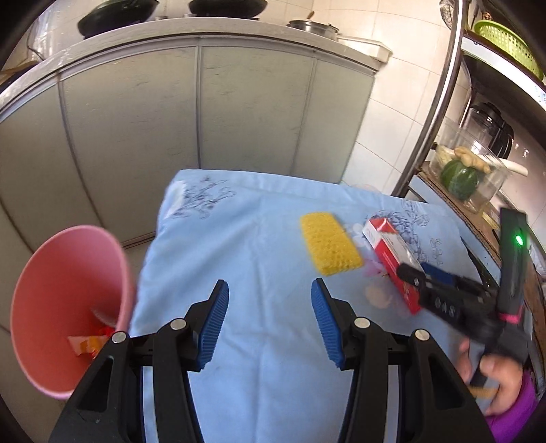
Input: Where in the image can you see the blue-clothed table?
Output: (259, 375)
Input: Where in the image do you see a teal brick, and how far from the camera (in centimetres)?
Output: I can't find the teal brick in this picture.
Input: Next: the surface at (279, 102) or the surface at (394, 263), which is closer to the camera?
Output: The nearer one is the surface at (394, 263).
